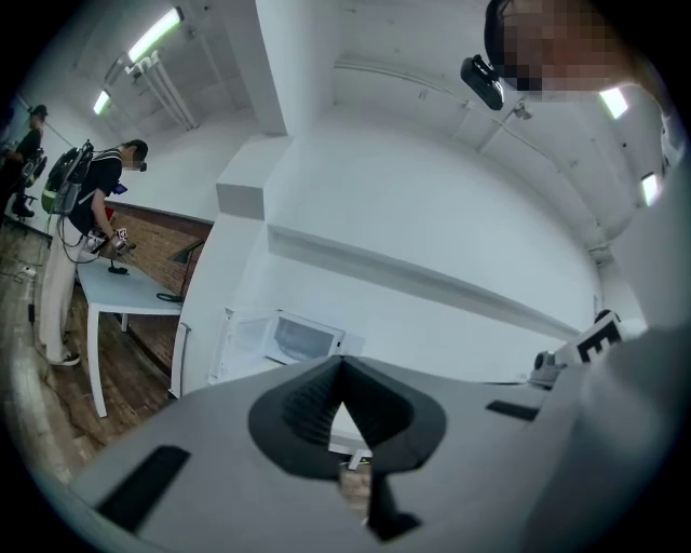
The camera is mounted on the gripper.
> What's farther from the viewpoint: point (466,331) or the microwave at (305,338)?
Point (466,331)
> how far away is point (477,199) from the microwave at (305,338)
Approximately 65.0 inches
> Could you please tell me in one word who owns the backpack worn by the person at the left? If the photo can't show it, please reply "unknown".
Unknown
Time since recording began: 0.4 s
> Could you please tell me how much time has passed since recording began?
0.4 seconds
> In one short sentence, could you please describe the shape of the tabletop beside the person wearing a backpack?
The tabletop looks rectangular.
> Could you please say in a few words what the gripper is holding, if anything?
Nothing that can be seen.
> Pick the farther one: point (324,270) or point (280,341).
Point (324,270)
